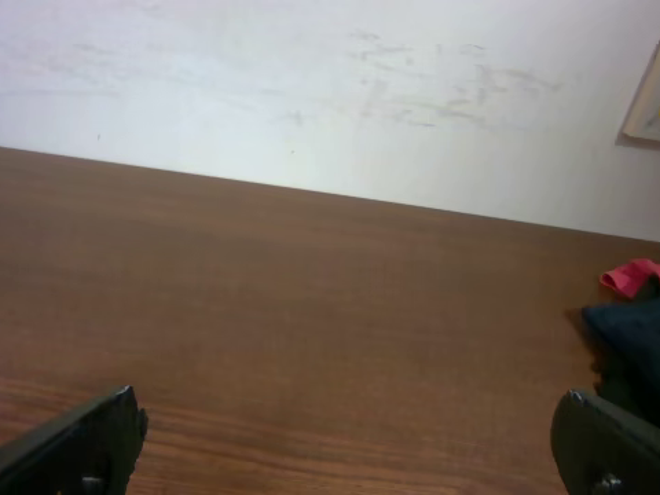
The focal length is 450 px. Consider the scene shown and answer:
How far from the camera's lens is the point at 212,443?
27.2 cm

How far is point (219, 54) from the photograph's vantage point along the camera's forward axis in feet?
1.812

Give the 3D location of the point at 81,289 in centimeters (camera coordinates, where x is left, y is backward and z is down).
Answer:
(21.1, -38.6, 3.6)

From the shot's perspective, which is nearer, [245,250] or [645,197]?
[245,250]

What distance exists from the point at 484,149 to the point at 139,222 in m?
0.434

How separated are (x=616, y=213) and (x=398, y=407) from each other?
49.1 cm

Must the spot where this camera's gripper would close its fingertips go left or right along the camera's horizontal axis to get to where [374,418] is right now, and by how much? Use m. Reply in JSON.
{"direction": "right", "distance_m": 0.027}

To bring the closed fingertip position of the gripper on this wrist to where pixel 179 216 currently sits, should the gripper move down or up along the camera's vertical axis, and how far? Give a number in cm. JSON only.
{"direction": "up", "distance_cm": 7.0}

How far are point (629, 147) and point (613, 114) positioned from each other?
0.052 m

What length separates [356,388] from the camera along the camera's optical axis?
32.3cm

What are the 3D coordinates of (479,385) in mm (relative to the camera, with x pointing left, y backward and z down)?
(-115, -339, 106)

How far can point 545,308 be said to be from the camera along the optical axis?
43.9 cm

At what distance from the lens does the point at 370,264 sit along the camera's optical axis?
474 millimetres

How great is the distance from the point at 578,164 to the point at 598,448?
0.596m

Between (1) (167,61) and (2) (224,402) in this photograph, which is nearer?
(2) (224,402)

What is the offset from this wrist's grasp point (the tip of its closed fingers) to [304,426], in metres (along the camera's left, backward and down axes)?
(0.020, -0.195, 0.082)

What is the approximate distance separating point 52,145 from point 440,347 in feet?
1.920

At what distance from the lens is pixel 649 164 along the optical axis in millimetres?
572

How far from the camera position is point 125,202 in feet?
1.747

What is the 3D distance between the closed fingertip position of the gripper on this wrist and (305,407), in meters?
0.222

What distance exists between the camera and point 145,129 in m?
0.606

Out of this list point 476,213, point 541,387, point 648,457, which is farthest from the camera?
point 476,213

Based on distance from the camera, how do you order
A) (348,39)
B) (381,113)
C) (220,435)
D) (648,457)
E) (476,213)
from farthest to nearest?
1. (476,213)
2. (381,113)
3. (348,39)
4. (220,435)
5. (648,457)

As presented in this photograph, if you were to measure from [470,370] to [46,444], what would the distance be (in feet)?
1.083

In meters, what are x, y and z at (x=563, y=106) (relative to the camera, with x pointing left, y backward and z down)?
(-0.294, -0.547, -0.177)

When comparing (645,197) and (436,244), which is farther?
(645,197)

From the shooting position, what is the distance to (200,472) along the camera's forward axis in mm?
256
